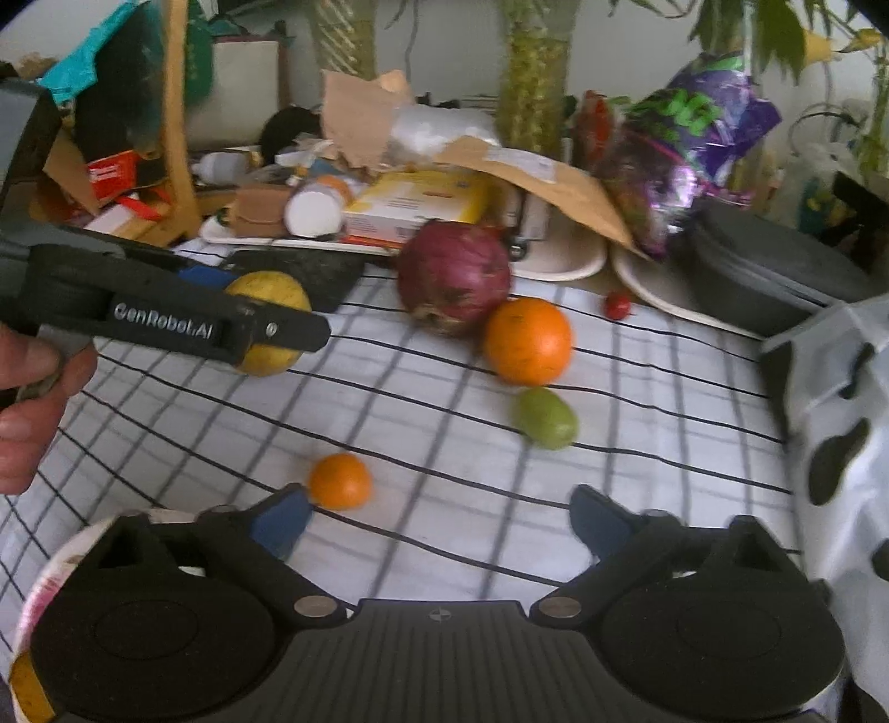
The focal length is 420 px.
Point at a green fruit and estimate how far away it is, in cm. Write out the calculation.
Location: (542, 415)
Endpoints: (518, 395), (573, 442)
Span in the image = √((573 − 518)² + (442 − 395)²) = 72 px
Real span ≈ 4.0 cm
Distance from the camera = focal length × real span ÷ span in the image = 420 × 4.0 ÷ 72 = 23.3 cm
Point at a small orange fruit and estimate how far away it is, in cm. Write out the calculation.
Location: (529, 337)
Endpoints: (484, 336), (572, 347)
Span in the image = √((572 − 484)² + (347 − 336)²) = 89 px
Real span ≈ 5.1 cm
Distance from the camera = focal length × real span ÷ span in the image = 420 × 5.1 ÷ 89 = 24.1 cm
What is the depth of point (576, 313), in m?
0.295
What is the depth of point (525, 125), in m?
0.364
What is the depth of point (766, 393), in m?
0.236
